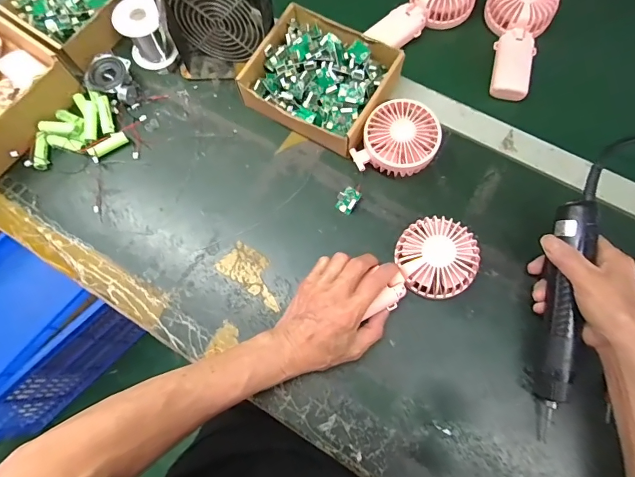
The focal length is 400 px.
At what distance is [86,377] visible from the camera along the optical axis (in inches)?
40.33

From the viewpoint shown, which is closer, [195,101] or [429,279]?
[429,279]

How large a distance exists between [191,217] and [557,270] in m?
0.41

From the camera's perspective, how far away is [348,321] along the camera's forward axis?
1.289 ft

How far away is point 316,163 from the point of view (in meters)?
0.50

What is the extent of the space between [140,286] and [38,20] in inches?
15.80

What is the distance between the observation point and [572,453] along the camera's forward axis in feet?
1.29

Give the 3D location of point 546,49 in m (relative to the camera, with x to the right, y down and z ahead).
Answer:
(0.482, -0.398, 0.846)

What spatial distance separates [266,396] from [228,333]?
8.0 centimetres

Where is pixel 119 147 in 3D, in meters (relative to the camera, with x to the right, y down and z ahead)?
(-0.256, -0.118, 0.519)

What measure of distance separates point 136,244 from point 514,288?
43.8 centimetres

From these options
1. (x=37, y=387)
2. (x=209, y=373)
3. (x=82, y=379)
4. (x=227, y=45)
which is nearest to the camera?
(x=209, y=373)

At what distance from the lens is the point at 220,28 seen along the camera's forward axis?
0.50 m

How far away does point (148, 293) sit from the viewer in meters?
0.47

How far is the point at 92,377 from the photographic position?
104.0 cm

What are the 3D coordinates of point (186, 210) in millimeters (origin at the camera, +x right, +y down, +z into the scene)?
(-161, -35, 495)

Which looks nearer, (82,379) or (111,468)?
(111,468)

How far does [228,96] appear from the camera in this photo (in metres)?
0.54

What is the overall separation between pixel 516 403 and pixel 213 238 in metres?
0.38

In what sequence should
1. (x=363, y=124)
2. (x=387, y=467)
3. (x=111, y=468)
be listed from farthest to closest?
(x=363, y=124)
(x=387, y=467)
(x=111, y=468)

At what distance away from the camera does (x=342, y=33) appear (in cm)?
50.2

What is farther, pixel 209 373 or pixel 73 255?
pixel 73 255

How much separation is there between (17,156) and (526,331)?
633mm
